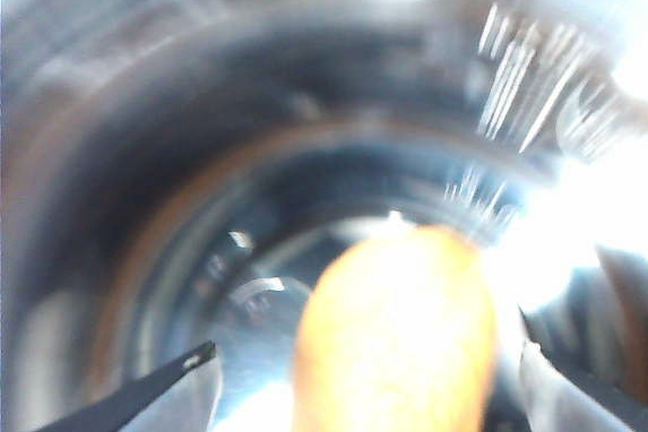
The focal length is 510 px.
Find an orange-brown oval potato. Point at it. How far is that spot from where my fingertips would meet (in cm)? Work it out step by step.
Where the fingertips would meet: at (370, 354), depth ≈ 13.4 cm
Orange-brown oval potato: at (396, 339), depth ≈ 12.3 cm
Ahead = object depth − fingertip depth = 12.3 − 13.4 = -1.1 cm
Right of the fingertips ≈ 0.6 cm
Down from the fingertips ≈ -0.6 cm
Straight-line distance = √(ahead² + right² + down²) = √((-1.1)² + 0.6² + (-0.6)²) = 1.4 cm
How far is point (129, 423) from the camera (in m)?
0.086
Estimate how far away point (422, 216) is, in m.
0.214
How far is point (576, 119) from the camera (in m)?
0.151
